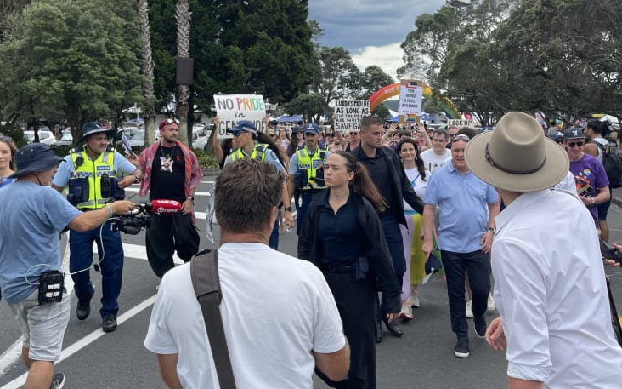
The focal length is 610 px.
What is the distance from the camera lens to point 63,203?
3.89 meters

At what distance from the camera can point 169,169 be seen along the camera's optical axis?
22.5 feet

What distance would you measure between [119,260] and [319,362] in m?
4.51

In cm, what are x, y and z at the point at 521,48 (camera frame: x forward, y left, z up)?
(3169, -1121, 780)

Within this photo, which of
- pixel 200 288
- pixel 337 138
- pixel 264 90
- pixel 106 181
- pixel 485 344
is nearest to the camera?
pixel 200 288

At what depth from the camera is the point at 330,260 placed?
4068 mm

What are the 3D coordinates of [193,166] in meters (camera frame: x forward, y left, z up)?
(7.02, 1.32, 0.32)

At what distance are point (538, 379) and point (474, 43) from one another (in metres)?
44.0

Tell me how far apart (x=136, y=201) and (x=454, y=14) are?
5723 centimetres

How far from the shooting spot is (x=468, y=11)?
58.8m

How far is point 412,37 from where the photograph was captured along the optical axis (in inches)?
2767

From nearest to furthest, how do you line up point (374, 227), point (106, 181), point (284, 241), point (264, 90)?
point (374, 227)
point (106, 181)
point (284, 241)
point (264, 90)

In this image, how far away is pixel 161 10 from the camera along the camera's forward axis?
32.9 meters

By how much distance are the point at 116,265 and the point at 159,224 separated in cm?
84

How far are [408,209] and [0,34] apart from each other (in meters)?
28.0

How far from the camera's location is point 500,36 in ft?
111

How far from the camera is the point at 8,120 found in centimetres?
3121

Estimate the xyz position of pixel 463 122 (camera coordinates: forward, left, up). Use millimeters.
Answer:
(21604, -5483, 2566)

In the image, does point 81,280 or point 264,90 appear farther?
point 264,90

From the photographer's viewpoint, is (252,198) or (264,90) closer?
(252,198)

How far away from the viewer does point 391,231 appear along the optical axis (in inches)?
218

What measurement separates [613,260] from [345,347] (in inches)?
74.6
